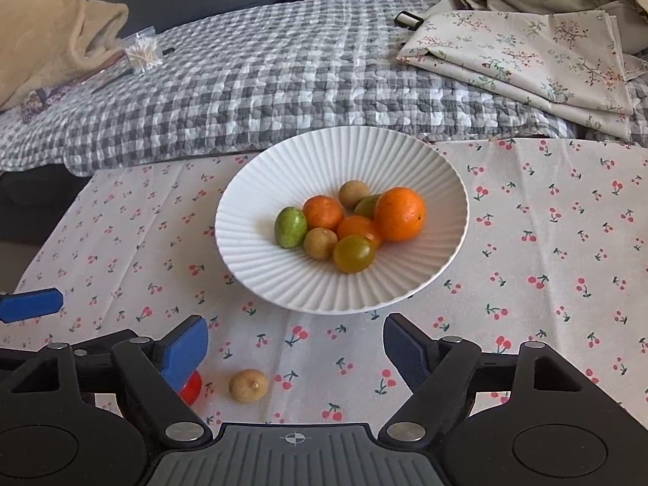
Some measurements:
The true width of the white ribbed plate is 21 cm.
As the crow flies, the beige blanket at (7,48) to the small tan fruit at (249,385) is 123 cm.
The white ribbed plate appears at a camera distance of 36 cm.
